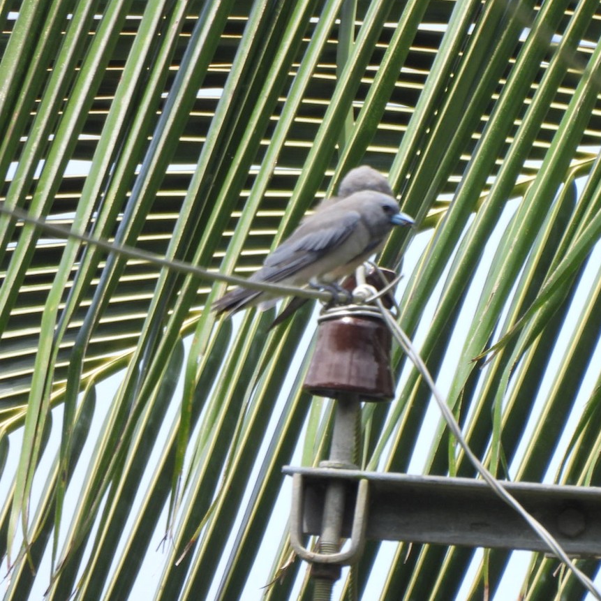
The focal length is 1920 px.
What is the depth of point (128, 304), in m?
2.75
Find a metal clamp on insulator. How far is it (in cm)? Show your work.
Position in the image: (356, 523)
Edge pixels: (292, 495), (363, 547)
Span in pixels = √((363 − 292)² + (547 − 495)²) = 88 px
True span ≈ 8.3 cm
Distance = focal length × true span / span in pixels = 1920 × 8.3 / 88 = 181.1 cm
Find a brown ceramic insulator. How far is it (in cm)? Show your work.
Position in the image: (351, 352)
Edge pixels: (347, 392), (368, 277)
Span in pixels = √((368 − 347)² + (392 − 277)²) = 117 px
True span ≈ 11.7 cm
Distance = focal length × true span / span in pixels = 1920 × 11.7 / 117 = 192.0 cm
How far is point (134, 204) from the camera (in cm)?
202.8
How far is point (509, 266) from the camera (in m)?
1.86
